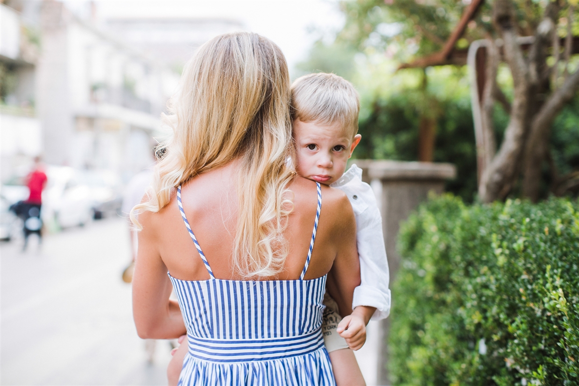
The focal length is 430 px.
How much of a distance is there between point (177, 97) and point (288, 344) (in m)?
0.88

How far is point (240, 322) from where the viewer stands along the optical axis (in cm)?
135

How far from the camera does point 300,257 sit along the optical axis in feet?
4.32

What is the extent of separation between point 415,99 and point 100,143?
926 inches

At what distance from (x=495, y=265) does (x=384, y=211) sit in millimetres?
2004

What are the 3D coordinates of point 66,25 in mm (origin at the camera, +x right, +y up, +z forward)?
(-11199, 8367, 21719)

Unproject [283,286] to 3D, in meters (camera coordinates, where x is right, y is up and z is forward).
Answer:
(-0.02, -0.29, 1.34)

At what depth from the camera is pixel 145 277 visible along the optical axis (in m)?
1.41

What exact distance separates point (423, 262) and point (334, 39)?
13.9ft

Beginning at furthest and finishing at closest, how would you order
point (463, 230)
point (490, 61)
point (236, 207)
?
point (490, 61) → point (463, 230) → point (236, 207)

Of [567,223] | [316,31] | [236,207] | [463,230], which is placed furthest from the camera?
[316,31]

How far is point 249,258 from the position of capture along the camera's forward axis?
1292mm

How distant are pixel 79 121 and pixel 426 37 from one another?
902 inches

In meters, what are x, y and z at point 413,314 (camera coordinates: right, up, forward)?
(0.89, -0.87, 3.10)

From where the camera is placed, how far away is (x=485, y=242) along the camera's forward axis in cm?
219

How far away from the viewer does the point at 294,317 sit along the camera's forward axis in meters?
1.38

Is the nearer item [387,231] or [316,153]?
[316,153]

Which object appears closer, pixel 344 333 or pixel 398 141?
pixel 344 333

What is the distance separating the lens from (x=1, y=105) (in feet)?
53.7

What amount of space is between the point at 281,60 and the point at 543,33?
301 centimetres

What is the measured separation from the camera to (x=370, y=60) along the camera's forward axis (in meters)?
8.19

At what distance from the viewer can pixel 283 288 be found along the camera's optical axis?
1.34 metres

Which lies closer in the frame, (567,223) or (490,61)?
(567,223)
